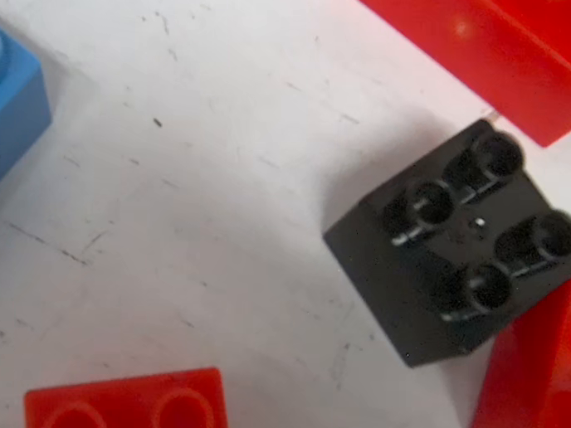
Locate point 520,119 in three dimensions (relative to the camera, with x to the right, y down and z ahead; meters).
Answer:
(0.050, -0.018, 0.144)

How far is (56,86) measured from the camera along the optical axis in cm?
11.6

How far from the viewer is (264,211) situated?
0.120 meters

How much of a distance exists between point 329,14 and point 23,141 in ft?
0.247

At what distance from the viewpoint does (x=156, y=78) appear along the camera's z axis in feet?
0.406

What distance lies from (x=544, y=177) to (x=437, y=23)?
0.040 metres

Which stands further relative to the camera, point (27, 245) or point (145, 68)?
point (145, 68)

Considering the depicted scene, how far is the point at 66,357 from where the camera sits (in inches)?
3.88

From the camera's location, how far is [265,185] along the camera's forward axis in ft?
0.402

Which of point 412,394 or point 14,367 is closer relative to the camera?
point 14,367

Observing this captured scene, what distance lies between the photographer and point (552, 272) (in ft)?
0.367

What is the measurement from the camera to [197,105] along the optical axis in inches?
4.90

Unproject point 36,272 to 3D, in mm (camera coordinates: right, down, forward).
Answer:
(-49, 10, 102)

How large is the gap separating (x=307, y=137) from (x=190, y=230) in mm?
33

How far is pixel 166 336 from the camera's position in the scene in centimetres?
10.6

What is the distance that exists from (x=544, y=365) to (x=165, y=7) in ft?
0.334

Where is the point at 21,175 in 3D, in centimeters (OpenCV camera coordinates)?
(-5.4, -0.8, 10.8)

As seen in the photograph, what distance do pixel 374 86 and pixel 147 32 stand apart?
5.2 centimetres

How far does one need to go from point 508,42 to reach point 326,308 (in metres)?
0.063

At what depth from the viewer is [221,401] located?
0.276ft

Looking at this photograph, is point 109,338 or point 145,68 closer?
point 109,338
